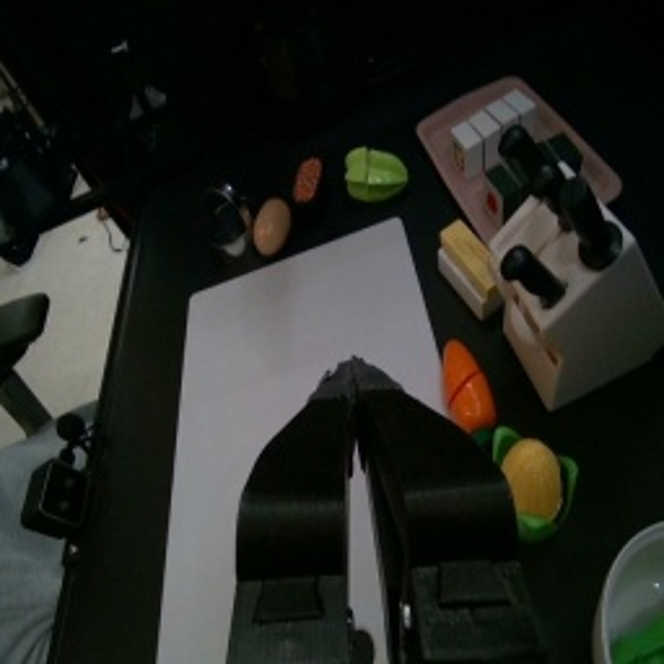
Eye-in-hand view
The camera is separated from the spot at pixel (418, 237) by 48.4cm.
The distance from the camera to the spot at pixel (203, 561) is 35.6cm.
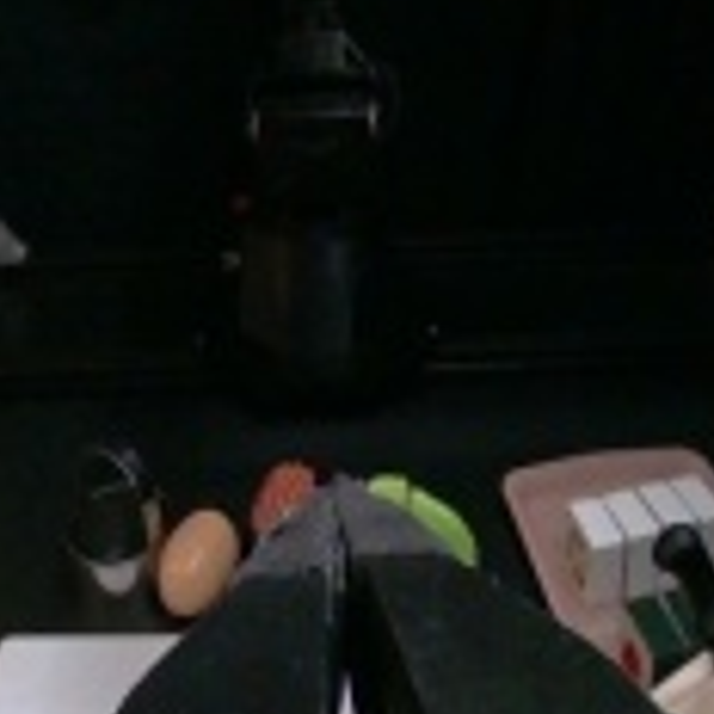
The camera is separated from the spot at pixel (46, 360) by 82.0cm.
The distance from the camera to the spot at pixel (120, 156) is 89.5cm.
